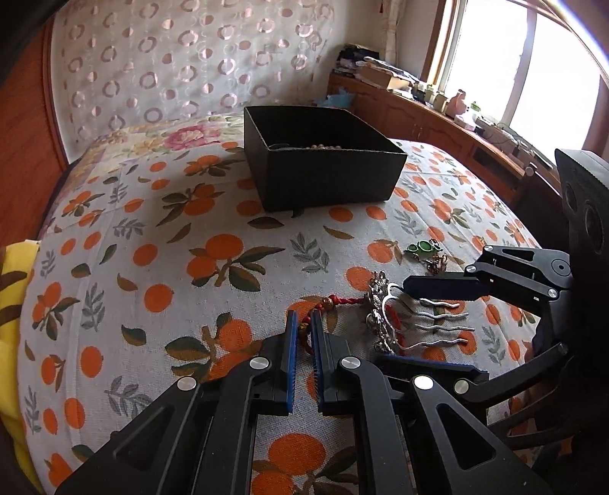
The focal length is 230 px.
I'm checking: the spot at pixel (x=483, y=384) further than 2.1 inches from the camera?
Yes
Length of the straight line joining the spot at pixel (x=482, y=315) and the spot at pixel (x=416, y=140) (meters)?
Approximately 1.524 meters.
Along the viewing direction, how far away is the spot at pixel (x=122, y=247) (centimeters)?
Estimated at 14.5 centimeters.
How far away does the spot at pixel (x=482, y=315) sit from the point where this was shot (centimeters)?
Somewhere near 15.2 centimeters.
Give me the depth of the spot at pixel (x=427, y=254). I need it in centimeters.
18.2 centimeters or so.
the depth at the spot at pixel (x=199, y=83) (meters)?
I'd estimate 1.338 meters.
